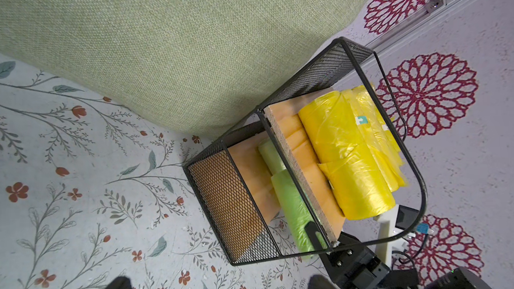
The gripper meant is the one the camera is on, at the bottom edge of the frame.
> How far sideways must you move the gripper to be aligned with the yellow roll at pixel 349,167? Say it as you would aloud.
One hundred thirty-two millimetres right
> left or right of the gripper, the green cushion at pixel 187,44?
Left
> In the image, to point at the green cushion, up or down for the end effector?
Up
